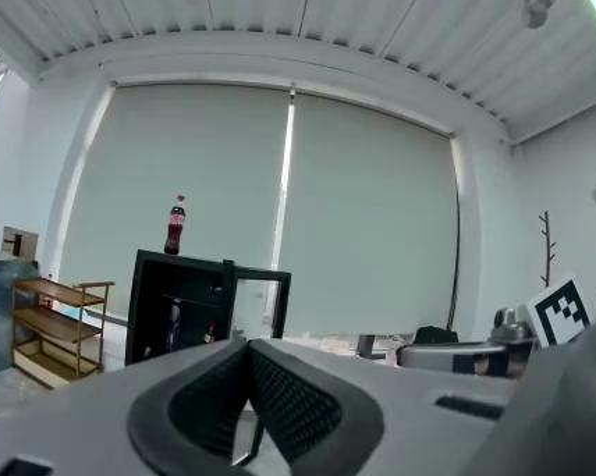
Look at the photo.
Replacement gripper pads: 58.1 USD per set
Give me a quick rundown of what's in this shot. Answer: A gripper in the foreground faces a room with big pale window blinds, an open black mini fridge with a bottle on top, a tiered shelf cart on the left, and a black-and-white marker on the right.
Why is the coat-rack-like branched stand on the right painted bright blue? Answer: It isn't blue, the branched stand on the right is brown.
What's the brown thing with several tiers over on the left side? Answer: It's a shelf cart with a gold-coloured frame and wooden-looking shelves.
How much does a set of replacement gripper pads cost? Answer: A set costs 58.1 USD.
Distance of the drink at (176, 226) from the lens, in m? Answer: About 0.73m.
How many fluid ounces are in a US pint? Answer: There are 16 US fluid ounces in a US pint.
